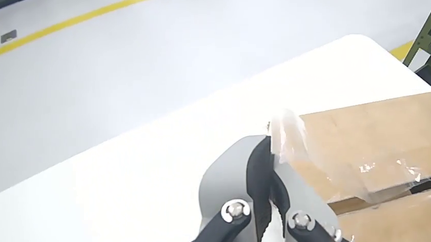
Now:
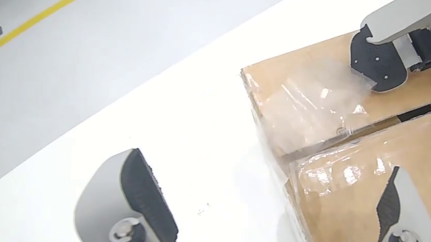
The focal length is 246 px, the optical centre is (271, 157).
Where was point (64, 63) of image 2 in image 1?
[73, 75]
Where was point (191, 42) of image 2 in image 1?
[201, 72]
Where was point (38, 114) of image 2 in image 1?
[39, 121]
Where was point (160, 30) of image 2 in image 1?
[173, 57]
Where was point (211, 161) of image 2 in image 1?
hidden
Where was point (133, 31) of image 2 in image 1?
[146, 55]
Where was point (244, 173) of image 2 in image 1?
hidden
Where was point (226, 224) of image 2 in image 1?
out of view
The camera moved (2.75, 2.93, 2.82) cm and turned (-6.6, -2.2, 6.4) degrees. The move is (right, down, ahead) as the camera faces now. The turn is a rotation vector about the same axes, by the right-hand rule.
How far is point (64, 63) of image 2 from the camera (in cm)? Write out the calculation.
Same point in image 1: (73, 75)
Lens distortion: too large to triangulate
Estimated depth ≈ 135.3 cm
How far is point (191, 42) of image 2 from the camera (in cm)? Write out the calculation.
Same point in image 1: (201, 72)
Lens distortion: small
With the camera's turn undone = (201, 72) rotated by (6.6, 2.2, -6.4) degrees = (197, 48)
Disparity in x = 197 - 191 = 6 px, too small to triangulate
Estimated depth ≈ 134.1 cm
